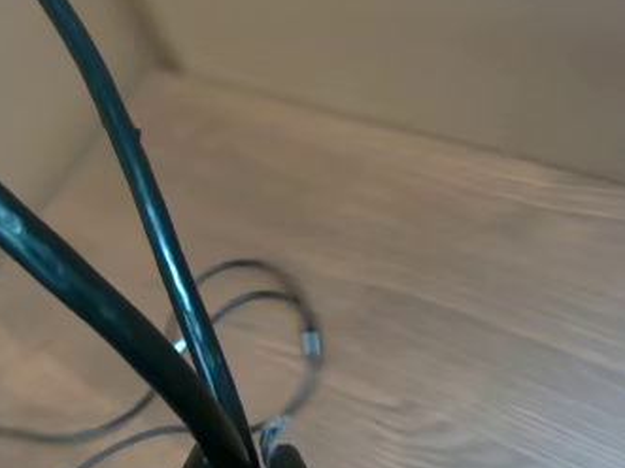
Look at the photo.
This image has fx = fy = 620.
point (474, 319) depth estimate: 52.1 centimeters.
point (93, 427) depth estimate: 53.5 centimeters.
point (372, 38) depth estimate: 57.0 centimeters.
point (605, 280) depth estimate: 51.9 centimeters.
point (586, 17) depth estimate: 44.9 centimeters.
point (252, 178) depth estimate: 65.6 centimeters.
